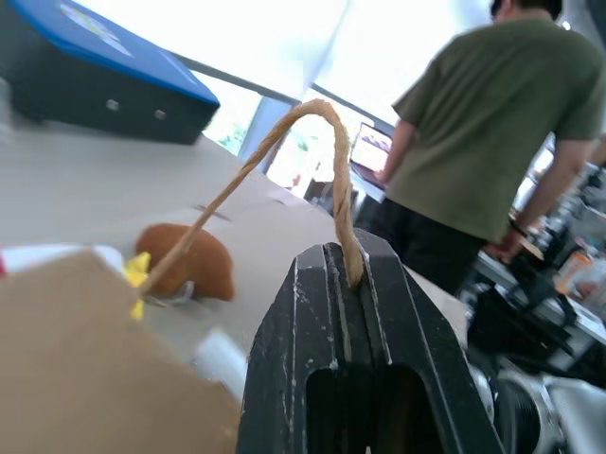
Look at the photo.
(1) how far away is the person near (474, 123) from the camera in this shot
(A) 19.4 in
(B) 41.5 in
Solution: B
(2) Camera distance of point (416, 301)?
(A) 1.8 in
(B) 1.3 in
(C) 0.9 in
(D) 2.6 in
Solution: D
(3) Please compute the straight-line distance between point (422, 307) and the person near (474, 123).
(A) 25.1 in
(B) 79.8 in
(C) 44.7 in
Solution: C
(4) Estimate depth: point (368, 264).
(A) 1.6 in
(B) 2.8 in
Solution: B
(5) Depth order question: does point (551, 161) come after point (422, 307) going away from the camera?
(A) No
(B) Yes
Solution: B
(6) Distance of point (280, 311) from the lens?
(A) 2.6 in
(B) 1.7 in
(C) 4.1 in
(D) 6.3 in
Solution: A
